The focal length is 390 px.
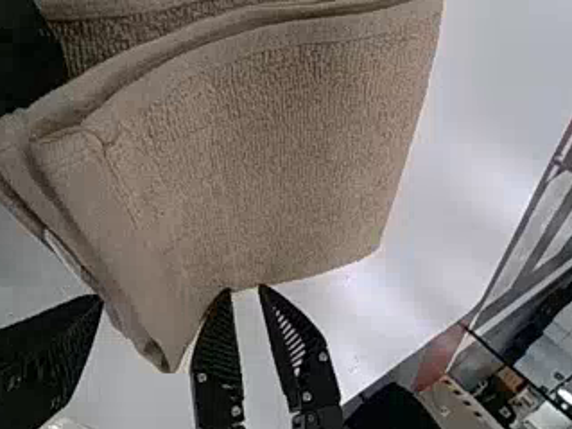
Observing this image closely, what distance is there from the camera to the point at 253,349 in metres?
0.379

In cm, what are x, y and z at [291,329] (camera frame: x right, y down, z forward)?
(0.3, 7.1, 24.2)

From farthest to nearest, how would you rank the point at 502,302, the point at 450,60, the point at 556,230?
the point at 502,302
the point at 556,230
the point at 450,60

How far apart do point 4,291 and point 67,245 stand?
0.278 feet

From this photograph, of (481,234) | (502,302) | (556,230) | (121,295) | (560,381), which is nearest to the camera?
(121,295)

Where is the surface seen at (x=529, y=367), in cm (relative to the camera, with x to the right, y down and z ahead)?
(472.2, 297.6, 799.3)

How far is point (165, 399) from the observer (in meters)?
0.341

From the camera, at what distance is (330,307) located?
0.421 m

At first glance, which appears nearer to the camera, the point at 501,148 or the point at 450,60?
the point at 450,60

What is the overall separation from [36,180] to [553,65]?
430mm

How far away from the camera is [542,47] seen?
34.5 cm

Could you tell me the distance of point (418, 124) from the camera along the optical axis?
0.306 meters

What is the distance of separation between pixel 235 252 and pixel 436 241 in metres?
0.314

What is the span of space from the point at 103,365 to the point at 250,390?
21.1cm

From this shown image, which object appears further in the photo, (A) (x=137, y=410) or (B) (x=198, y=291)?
(A) (x=137, y=410)

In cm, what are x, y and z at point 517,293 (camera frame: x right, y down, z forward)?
(310.9, 107.0, 553.8)

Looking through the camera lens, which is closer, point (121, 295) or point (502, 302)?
point (121, 295)

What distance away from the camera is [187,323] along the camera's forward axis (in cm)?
22.9

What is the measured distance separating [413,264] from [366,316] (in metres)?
0.087

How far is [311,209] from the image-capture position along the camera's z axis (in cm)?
24.4

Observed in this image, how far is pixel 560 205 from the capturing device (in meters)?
3.993

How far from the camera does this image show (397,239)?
0.410 meters

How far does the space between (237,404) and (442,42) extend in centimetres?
25.9
